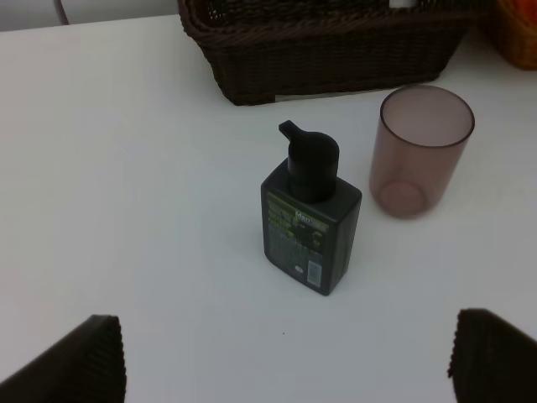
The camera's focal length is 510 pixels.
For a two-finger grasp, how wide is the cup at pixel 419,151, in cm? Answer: The physical width of the cup at pixel 419,151 comes out to 6.5 cm.
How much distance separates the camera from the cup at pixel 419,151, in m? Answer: Looking through the camera, the cup at pixel 419,151 is about 0.362 m away.
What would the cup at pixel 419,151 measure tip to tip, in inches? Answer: A ruler laid along the cup at pixel 419,151 would read about 4.4 in.
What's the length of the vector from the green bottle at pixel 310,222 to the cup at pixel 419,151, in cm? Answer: The 3D distance between the green bottle at pixel 310,222 and the cup at pixel 419,151 comes to 9.9 cm.
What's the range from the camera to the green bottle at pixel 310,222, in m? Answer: Measured from the camera, the green bottle at pixel 310,222 is 0.330 m away.
